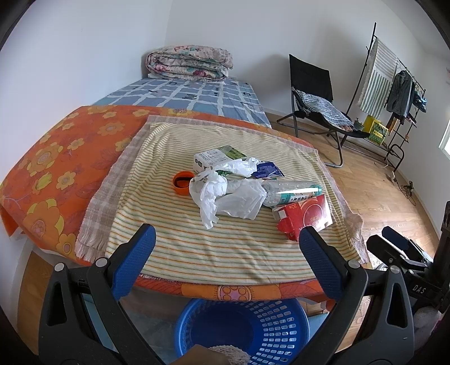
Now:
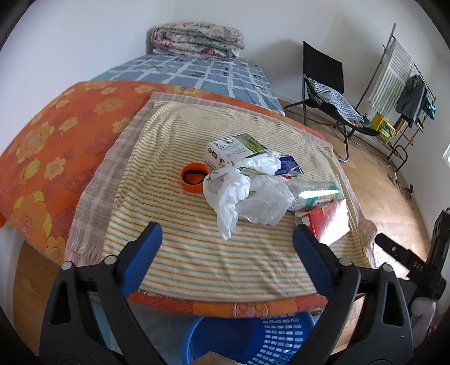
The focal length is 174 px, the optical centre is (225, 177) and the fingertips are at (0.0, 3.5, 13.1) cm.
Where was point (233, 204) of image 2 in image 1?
[212, 199]
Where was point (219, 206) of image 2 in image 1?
[200, 200]
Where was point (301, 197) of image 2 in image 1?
[276, 193]
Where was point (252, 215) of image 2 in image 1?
[231, 209]
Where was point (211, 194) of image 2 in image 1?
[196, 193]
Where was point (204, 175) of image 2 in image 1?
[190, 179]
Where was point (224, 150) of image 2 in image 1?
[207, 160]
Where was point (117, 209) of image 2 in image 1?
[121, 208]
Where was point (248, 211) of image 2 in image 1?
[227, 206]
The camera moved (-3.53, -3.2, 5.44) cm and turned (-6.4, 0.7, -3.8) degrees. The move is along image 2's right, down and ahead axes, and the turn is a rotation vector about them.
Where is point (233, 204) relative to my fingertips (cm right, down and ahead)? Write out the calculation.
In image 1: (212, 199)
Lens distortion: small
Corrected for the turn = (212, 199) rotated by (6.4, -0.7, 3.8) degrees = (209, 179)
Disparity in y = 179 - 204 = -25 px
Pixels from centre = 179 - 177 = 2 px
Depth = (focal length × move down - pixels from centre × move ahead) / disparity = (174 × (-3.2) - 2 × 5.44) / (-25) = (-556.8 - 10.88) / (-25) = -567.68 / (-25) = 22.7 cm
Right of the camera = (x - centre x) × depth / focal length = (233 - 225) × 22.7 / 174 = 1.0 cm
Down from the camera = (y - centre y) × depth / focal length = (204 - 177) × 22.7 / 174 = 3.5 cm
Offset = (right, down, depth) - fingertips = (1.0, 3.5, 22.7) - (0.0, 3.5, 13.1) = (1.0, 0.0, 9.6) cm
If I closed now, would that point be between the fingertips? no
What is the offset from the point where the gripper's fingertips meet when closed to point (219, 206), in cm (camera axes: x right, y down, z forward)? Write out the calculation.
In image 1: (200, 200)
Lens distortion: small
Corrected for the turn = (200, 200) rotated by (6.4, -0.7, 3.8) degrees = (197, 179)
Disparity in y = 179 - 206 = -27 px
Pixels from centre = 179 - 177 = 2 px
Depth = (focal length × move down - pixels from centre × move ahead) / disparity = (174 × (-3.2) - 2 × 5.44) / (-27) = (-556.8 - 10.88) / (-27) = -567.68 / (-27) = 21.0 cm
Right of the camera = (x - centre x) × depth / focal length = (219 - 225) × 21.0 / 174 = -0.7 cm
Down from the camera = (y - centre y) × depth / focal length = (206 - 177) × 21.0 / 174 = 3.5 cm
Offset = (right, down, depth) - fingertips = (-0.7, 3.5, 21.0) - (0.0, 3.5, 13.1) = (-0.7, 0.0, 7.9) cm
If I closed now, would that point be between the fingertips? no
